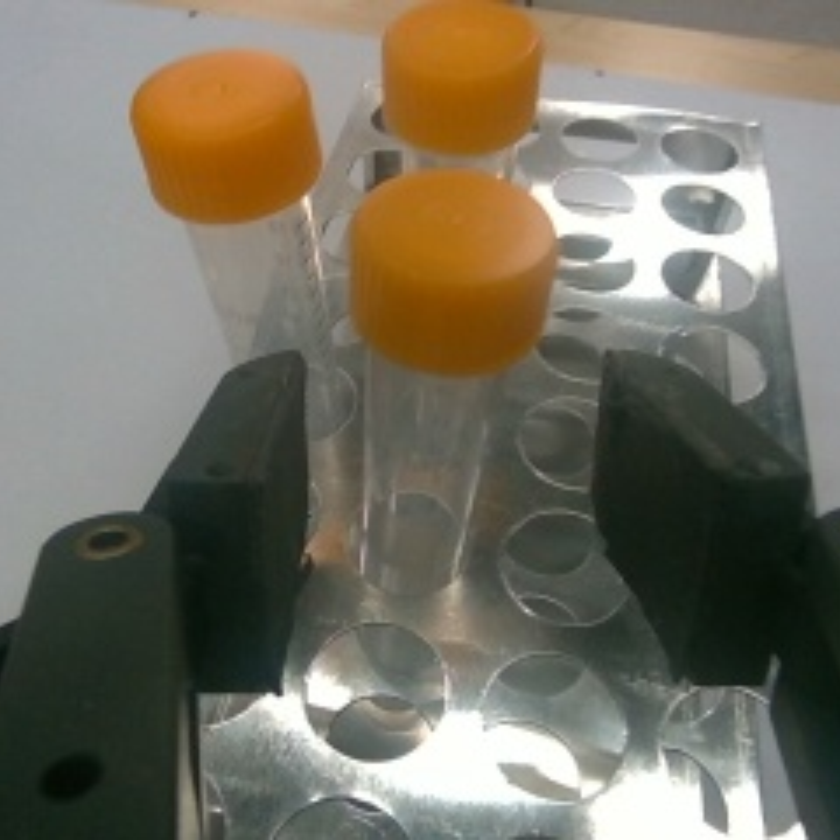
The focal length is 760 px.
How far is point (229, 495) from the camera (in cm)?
7.0
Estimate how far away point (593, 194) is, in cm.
17.1
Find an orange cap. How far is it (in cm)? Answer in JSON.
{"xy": [222, 106], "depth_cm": 8.4}
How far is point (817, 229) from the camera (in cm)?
28.2
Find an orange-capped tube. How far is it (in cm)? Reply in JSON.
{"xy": [453, 232], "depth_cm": 6.6}
